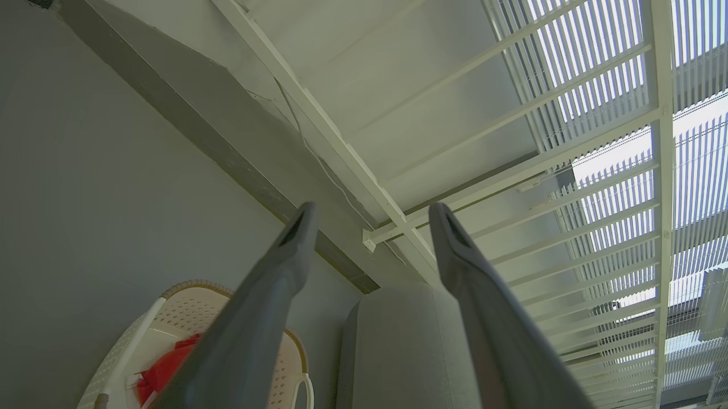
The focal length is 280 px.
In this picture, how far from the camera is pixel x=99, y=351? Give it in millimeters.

367 mm

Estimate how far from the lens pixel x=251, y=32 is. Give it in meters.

0.652 m

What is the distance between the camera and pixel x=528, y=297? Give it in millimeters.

1266 mm

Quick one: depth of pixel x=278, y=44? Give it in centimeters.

77.6 cm

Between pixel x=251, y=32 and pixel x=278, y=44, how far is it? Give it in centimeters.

13.3 cm

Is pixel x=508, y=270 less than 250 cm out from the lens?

yes

